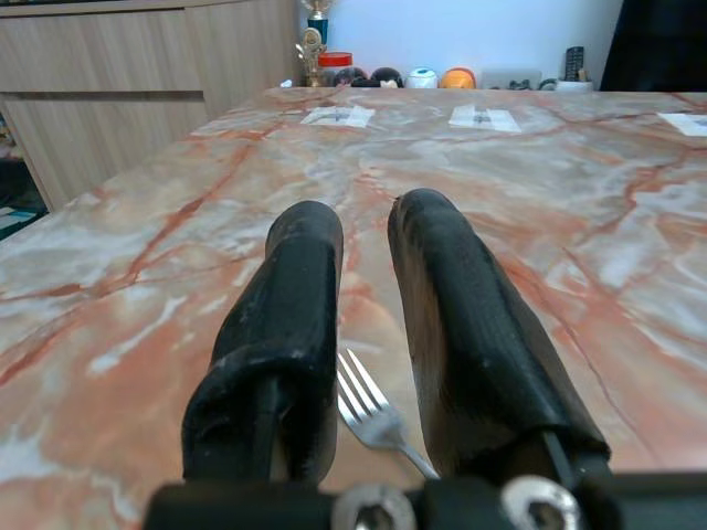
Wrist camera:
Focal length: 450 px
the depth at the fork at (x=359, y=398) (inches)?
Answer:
The fork at (x=359, y=398) sits about 9.0 in away.
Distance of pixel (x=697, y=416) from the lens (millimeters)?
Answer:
Pixel (x=697, y=416) sits about 211 mm away.
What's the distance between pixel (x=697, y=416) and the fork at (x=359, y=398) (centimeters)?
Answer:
About 16.1 cm.
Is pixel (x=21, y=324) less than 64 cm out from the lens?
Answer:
yes
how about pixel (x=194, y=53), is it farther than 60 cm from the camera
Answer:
yes
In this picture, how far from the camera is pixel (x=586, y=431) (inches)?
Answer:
Approximately 2.7 in.
